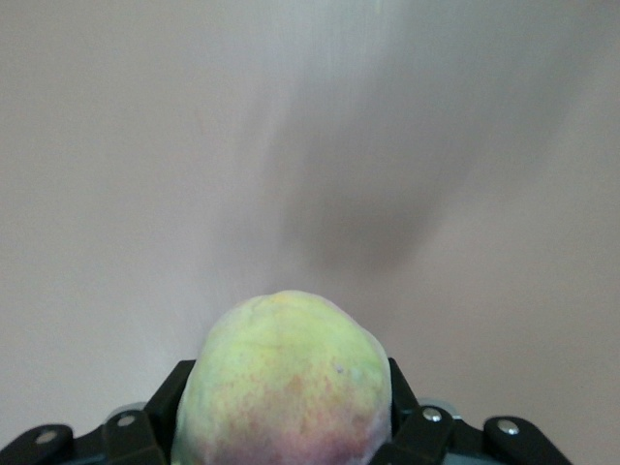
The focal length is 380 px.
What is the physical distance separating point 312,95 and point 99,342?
217mm

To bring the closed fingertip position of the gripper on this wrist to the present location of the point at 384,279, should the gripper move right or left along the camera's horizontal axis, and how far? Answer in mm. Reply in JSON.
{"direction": "right", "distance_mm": 57}

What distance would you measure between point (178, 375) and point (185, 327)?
0.394 ft

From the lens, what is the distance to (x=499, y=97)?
0.696 ft

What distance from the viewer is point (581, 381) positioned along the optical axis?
25.4cm

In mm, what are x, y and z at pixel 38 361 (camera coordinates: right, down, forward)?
(-193, 90, 261)

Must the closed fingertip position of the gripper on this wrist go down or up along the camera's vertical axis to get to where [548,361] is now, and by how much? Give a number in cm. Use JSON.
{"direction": "down", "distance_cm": 2.7}

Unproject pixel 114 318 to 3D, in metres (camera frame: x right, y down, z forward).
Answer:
(-0.133, 0.057, 0.251)

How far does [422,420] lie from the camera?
106 millimetres

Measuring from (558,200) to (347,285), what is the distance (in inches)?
5.45

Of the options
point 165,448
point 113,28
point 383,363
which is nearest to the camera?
point 165,448

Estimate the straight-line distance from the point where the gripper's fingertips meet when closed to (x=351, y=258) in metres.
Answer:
0.093

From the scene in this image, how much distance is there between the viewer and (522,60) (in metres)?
0.207

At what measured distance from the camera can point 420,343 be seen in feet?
0.823

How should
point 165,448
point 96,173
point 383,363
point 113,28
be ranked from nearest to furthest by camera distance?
point 165,448
point 383,363
point 113,28
point 96,173

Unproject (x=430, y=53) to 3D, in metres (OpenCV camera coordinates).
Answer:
(0.066, -0.101, 0.208)

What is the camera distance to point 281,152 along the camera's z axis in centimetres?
22.3

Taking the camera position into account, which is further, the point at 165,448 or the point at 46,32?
the point at 46,32

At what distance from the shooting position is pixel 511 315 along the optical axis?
0.244m

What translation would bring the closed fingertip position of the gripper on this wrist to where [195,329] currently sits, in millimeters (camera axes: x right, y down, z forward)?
(-68, 5, 89)

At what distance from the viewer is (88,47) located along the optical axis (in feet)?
0.696

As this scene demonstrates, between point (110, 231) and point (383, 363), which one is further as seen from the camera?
point (110, 231)

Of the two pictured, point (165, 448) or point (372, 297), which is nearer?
point (165, 448)

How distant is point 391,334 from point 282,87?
0.170 meters

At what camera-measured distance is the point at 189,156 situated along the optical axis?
225 mm

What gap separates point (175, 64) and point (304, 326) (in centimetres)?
17.2
